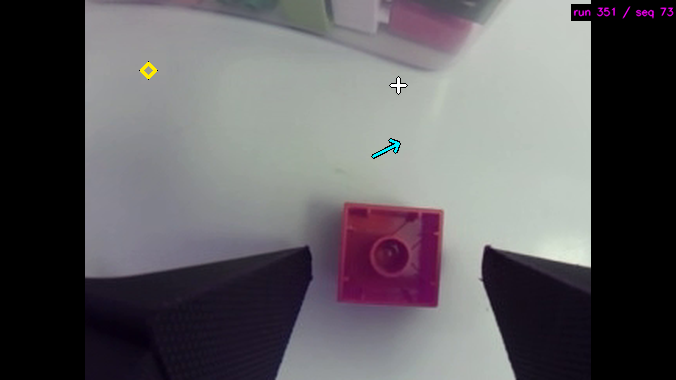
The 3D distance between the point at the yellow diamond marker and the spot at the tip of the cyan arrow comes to 12.5 cm.
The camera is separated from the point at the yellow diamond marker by 15.0 cm.
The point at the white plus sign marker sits 14.0 cm from the camera.
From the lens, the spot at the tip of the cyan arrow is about 13.6 cm away.
